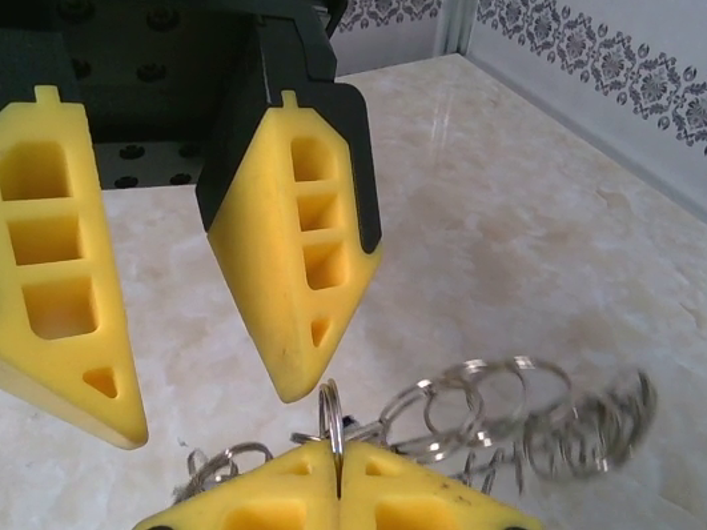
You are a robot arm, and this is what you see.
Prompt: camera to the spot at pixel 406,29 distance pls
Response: It's 80.4 cm away.

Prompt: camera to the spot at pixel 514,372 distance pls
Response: It's 38.5 cm away.

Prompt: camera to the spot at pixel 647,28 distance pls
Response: It's 57.3 cm away.

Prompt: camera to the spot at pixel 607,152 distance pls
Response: It's 64.2 cm away.

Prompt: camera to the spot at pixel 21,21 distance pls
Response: It's 9.7 cm away.

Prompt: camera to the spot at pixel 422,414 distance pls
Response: It's 36.7 cm away.

